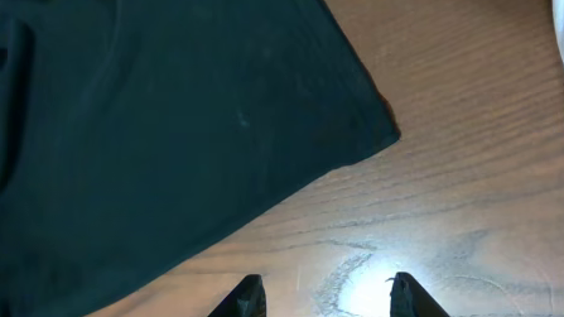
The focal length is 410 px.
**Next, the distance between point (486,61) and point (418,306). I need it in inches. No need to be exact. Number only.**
8

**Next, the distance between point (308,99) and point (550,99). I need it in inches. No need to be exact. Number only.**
6

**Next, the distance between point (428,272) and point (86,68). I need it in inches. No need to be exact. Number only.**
13

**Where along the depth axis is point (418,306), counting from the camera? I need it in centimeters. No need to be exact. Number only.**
8

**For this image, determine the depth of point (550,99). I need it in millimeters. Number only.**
220

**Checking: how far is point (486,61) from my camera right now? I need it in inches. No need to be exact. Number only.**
9

